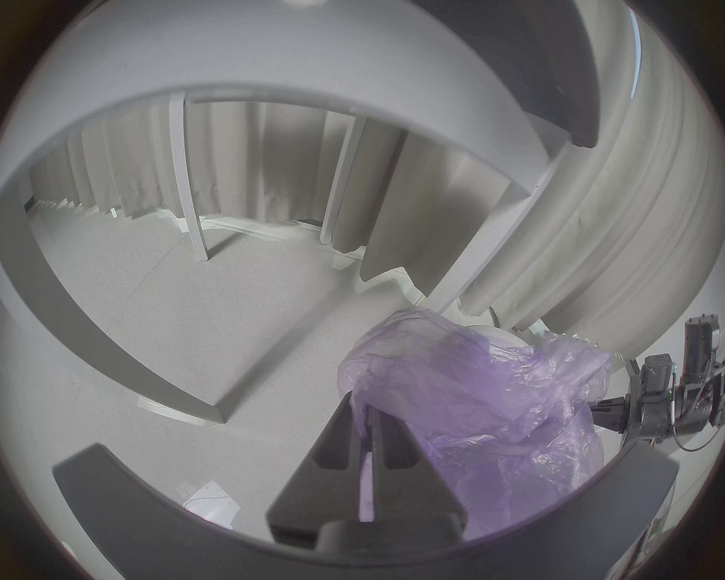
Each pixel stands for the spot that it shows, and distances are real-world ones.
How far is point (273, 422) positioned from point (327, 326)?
0.670 ft

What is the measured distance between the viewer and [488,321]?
559 mm

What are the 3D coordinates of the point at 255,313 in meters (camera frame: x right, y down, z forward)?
(-0.212, 0.045, 0.358)

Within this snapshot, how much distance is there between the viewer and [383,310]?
472 mm

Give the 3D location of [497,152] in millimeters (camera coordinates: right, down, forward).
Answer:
(76, -78, 81)

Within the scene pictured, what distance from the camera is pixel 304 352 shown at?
1.117ft

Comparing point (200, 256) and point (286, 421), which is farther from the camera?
point (200, 256)

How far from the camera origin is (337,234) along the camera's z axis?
47.8 centimetres

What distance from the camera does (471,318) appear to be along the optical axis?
56.3cm

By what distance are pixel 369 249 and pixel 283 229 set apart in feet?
0.944

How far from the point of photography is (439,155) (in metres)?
0.312

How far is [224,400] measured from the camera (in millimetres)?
244

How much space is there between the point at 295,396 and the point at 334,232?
1.268ft

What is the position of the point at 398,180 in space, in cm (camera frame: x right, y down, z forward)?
(6.6, -19.6, 31.6)

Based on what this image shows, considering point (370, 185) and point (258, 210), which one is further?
point (258, 210)

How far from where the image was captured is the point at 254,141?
0.339m

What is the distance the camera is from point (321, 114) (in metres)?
0.335

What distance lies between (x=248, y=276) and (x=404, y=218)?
1.209 ft

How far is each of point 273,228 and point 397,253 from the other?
0.362m

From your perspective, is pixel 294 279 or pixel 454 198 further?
pixel 294 279

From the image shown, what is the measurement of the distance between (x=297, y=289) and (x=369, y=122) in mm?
379
